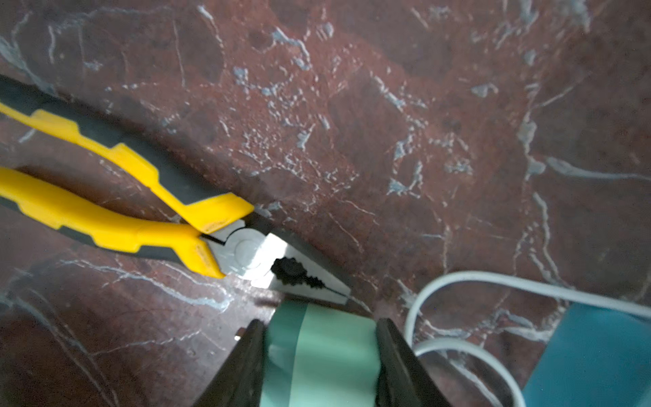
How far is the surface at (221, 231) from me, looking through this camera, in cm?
9.3 centimeters

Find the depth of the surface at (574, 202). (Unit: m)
0.096 meters

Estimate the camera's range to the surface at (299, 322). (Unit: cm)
8.8 centimeters

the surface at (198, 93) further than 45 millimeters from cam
Yes

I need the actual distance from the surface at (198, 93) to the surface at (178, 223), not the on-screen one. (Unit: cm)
5.7 centimeters

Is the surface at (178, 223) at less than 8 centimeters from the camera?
No

